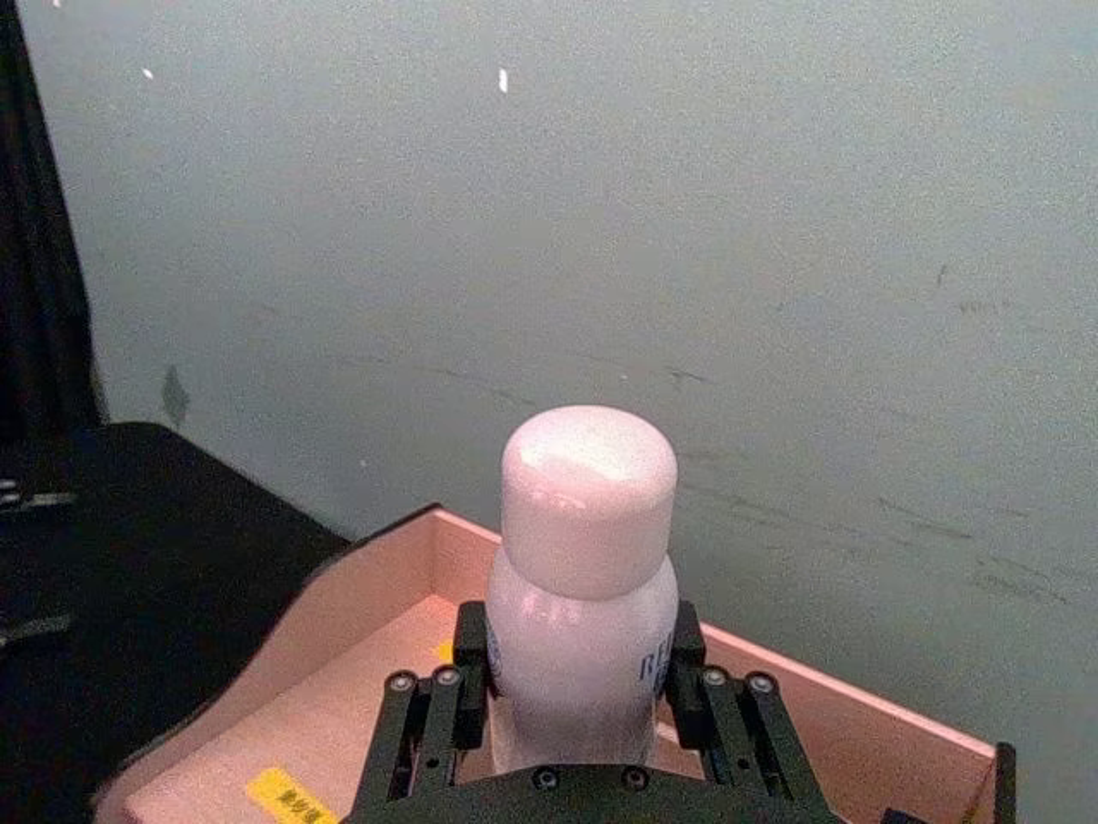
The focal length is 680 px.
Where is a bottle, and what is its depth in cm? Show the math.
Pixel: (580, 605)
Edges: (489, 590), (676, 590)
Apparent size = 676 - 489 = 187 px
Real size ≈ 3.8 cm
Depth = focal length · real size / apparent size = 680 · 3.8 / 187 = 13.8 cm
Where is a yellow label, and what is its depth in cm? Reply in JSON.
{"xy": [271, 788], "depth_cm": 26.5}
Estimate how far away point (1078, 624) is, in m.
0.27
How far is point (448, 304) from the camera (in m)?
0.45
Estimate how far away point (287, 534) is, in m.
0.60
